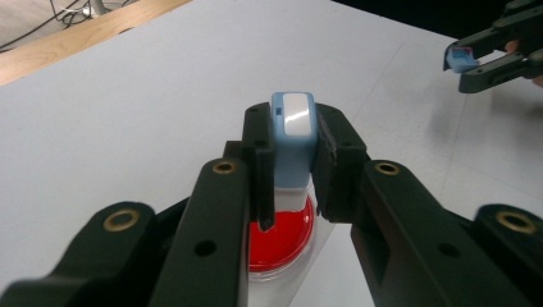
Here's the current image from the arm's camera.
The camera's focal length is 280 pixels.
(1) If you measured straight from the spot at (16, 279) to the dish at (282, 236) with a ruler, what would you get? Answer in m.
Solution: 0.16
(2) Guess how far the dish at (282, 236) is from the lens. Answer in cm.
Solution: 18
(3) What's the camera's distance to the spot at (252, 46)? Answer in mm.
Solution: 341
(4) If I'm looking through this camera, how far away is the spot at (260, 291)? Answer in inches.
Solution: 7
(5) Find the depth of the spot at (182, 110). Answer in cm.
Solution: 26
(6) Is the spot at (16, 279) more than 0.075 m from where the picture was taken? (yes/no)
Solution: Yes.
